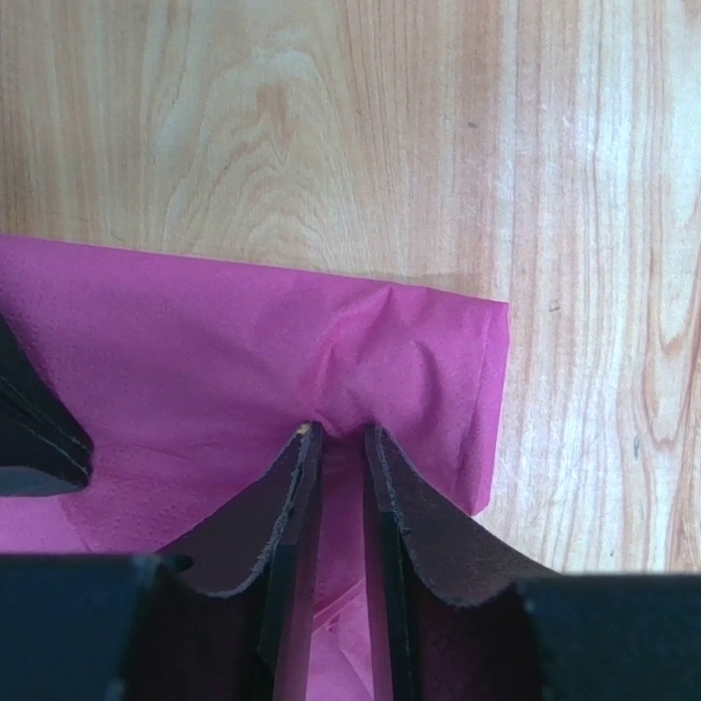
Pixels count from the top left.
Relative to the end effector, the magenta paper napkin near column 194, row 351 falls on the left.
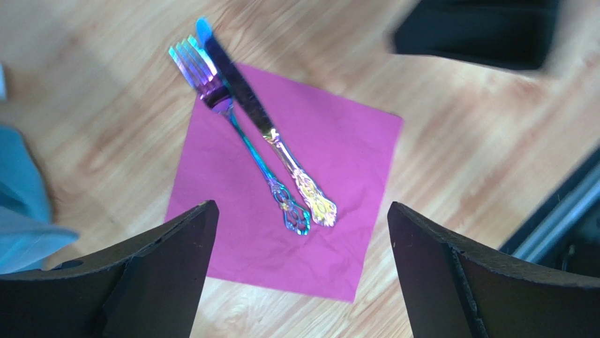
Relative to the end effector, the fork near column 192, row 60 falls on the left.
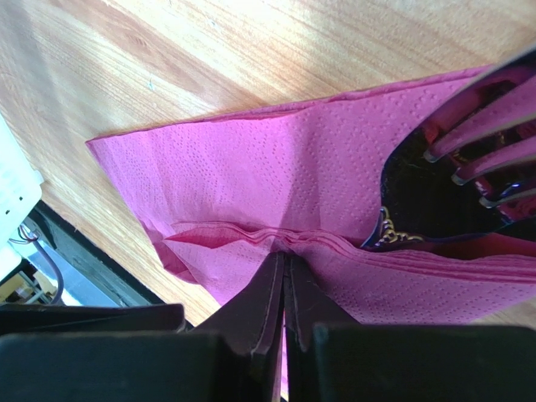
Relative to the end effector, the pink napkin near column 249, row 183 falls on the left.
